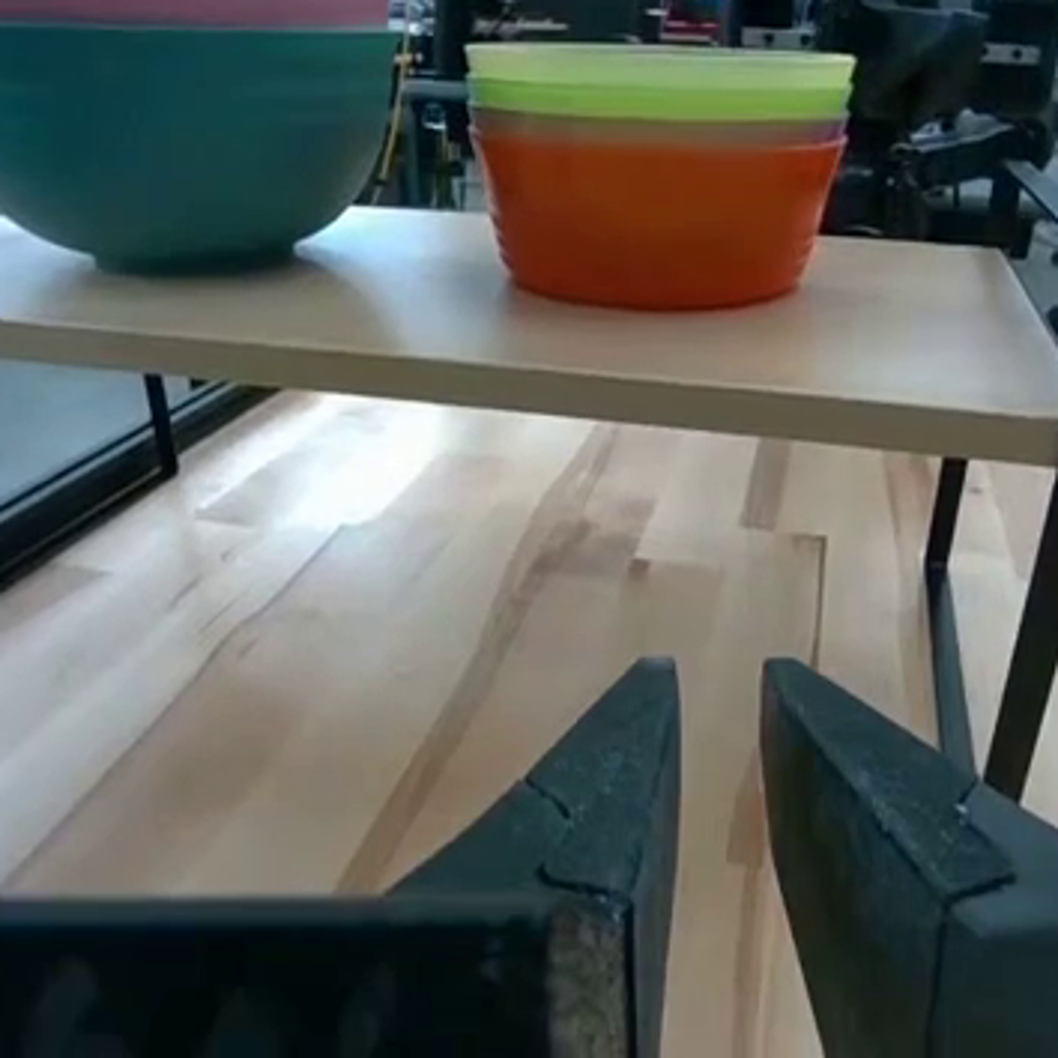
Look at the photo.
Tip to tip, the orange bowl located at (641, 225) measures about 9.6 centimetres.
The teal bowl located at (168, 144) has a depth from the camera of 27.0 centimetres.
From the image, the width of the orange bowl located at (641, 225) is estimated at 4.5 centimetres.
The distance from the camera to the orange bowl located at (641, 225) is 26.3 centimetres.
